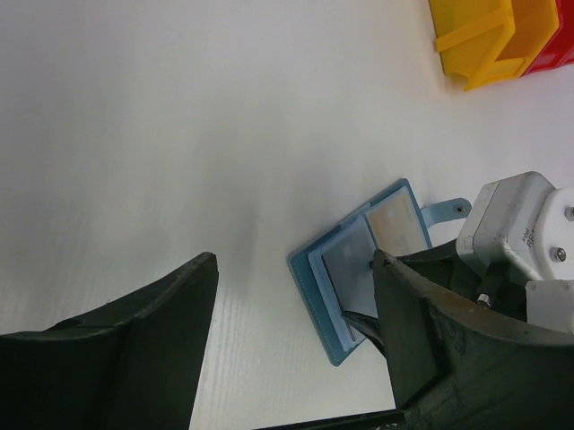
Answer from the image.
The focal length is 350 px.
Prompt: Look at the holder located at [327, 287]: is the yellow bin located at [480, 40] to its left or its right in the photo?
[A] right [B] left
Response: [A]

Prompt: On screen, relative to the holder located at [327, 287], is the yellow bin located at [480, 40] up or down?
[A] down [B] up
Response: [B]

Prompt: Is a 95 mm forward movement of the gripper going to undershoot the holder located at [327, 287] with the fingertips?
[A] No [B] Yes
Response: [A]

